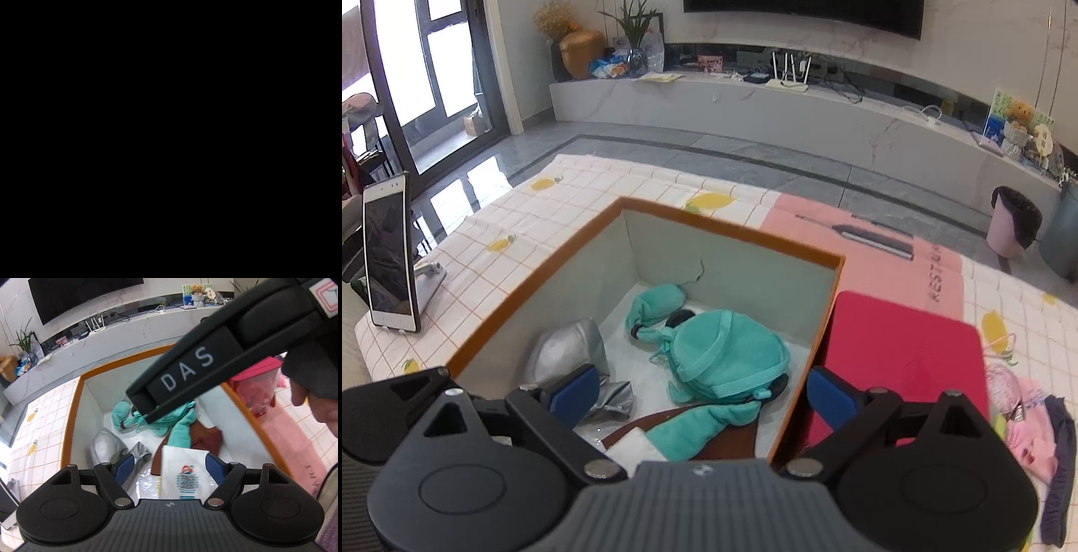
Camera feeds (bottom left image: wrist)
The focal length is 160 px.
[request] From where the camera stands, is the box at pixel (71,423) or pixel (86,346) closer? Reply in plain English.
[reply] The box at pixel (71,423) is nearer.
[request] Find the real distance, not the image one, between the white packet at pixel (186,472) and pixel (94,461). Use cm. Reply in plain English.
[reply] Looks like 12.3 cm.
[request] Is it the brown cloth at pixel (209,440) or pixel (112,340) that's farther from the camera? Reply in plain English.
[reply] Pixel (112,340) is farther.
